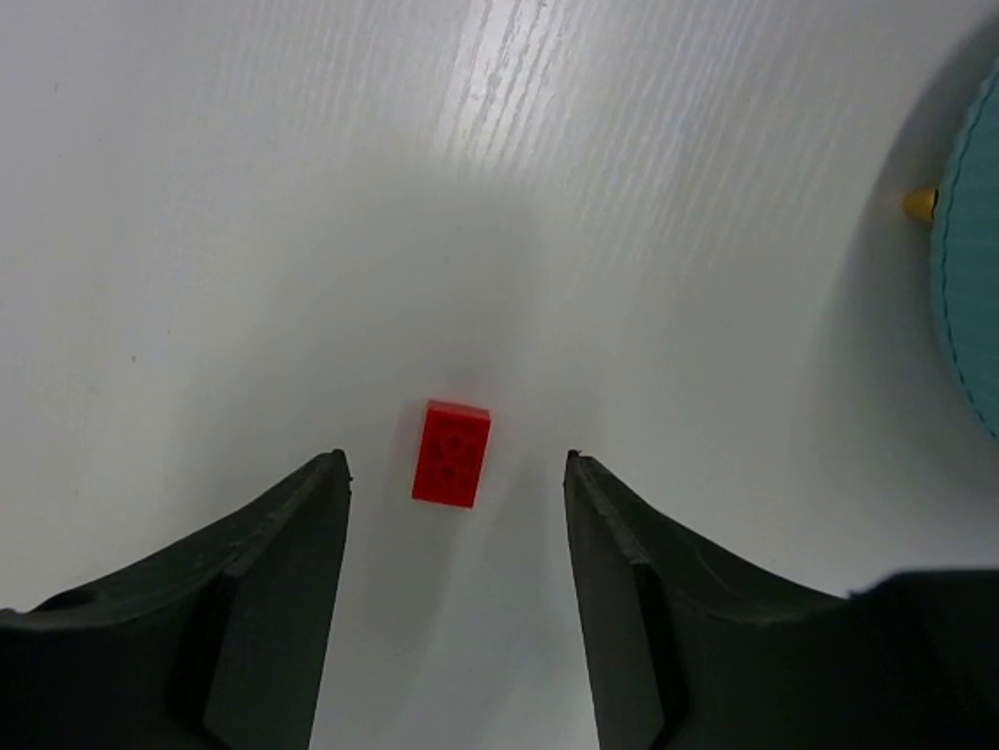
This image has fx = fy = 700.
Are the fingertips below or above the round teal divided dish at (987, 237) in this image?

below

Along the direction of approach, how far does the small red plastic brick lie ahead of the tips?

21 millimetres

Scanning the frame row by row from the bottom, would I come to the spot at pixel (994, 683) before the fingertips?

yes

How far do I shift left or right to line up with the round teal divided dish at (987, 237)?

right: 108 millimetres

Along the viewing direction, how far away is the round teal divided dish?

138 millimetres

